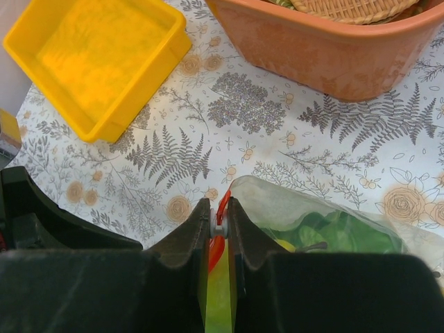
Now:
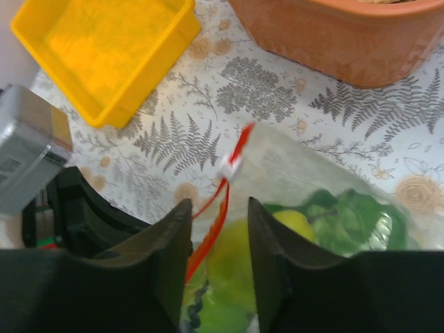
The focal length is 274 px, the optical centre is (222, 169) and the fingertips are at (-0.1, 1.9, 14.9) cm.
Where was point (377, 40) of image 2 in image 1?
[359, 57]
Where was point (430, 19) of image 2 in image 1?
[406, 38]
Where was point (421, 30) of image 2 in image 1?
[399, 47]
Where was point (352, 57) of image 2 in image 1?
[337, 73]
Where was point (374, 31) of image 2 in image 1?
[357, 48]
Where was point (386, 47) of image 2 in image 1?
[368, 63]
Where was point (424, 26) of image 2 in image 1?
[402, 44]
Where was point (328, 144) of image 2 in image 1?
[317, 156]
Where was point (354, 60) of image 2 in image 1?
[339, 75]
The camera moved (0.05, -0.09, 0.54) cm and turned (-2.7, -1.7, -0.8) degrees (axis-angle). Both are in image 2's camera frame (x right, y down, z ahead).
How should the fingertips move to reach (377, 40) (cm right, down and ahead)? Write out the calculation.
Match in image 1: (359, 57)
Lens distortion: small
With the camera's turn undone = (359, 57) rotated by (2.7, 1.7, 0.8) degrees = (374, 42)
Shift in x = 374 - 377 = -3 px, too small to triangulate
Depth ≈ 21.8 cm
Right of the camera ≈ 12.5 cm
Down from the camera ≈ -10.4 cm
From the fingertips = (right, down, depth) - fingertips = (12.5, -10.4, 21.8) - (-0.1, 1.9, 14.9) = (12.6, -12.3, 6.9) cm
If I closed now, would that point be between the fingertips? no
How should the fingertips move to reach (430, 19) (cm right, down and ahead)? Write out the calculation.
Match in image 1: (406, 38)
Lens distortion: small
With the camera's turn undone = (406, 38) rotated by (2.7, 1.7, 0.8) degrees = (425, 22)
Shift in x = 425 - 430 = -5 px, too small to triangulate
Depth ≈ 18.6 cm
Right of the camera ≈ 14.3 cm
Down from the camera ≈ -10.4 cm
From the fingertips = (right, down, depth) - fingertips = (14.3, -10.4, 18.6) - (-0.1, 1.9, 14.9) = (14.4, -12.3, 3.7) cm
If I closed now, would that point be between the fingertips? no
